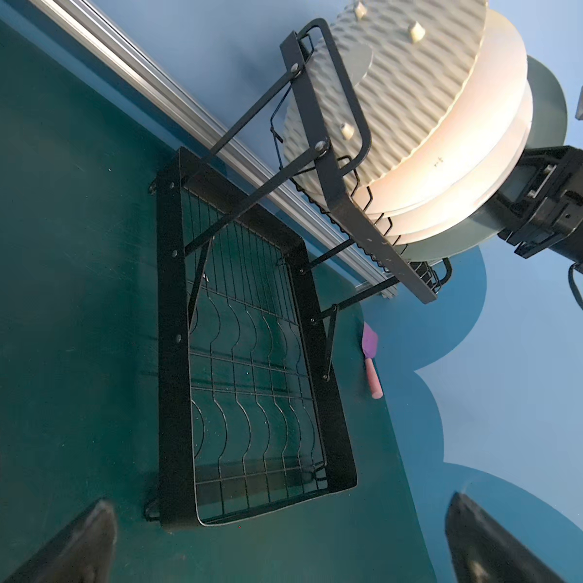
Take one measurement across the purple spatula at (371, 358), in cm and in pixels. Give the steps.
Real span ~ 18.1 cm
Opposite edges: (368, 325), (375, 398)
Span in the image = sqrt((375 - 368)**2 + (398 - 325)**2) = 73 px
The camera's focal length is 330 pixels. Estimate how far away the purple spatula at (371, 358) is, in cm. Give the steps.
Depth = focal length * real span / span in the image = 330 * 18.1 / 73 = 81.8 cm
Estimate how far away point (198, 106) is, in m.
0.433
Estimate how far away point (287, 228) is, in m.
0.579
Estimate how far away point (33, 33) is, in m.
0.370
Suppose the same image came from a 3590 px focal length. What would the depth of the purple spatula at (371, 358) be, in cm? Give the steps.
Depth = focal length * real span / span in the image = 3590 * 18.1 / 73 = 890.1 cm
